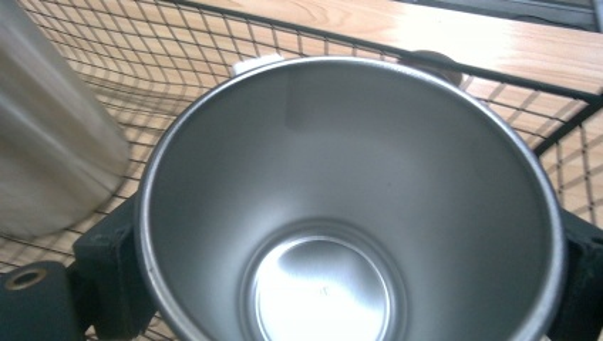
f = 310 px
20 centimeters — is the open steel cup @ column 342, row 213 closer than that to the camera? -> Yes
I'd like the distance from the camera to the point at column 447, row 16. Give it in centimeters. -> Looks like 26.7 centimeters.
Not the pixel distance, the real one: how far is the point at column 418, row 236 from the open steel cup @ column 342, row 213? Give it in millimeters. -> About 31 millimeters apart.
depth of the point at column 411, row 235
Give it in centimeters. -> Maybe 10.2 centimeters.
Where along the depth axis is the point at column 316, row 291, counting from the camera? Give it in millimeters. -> I'd say 112 millimeters.
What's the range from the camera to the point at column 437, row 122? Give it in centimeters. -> The camera is 8.8 centimeters from the point at column 437, row 122.
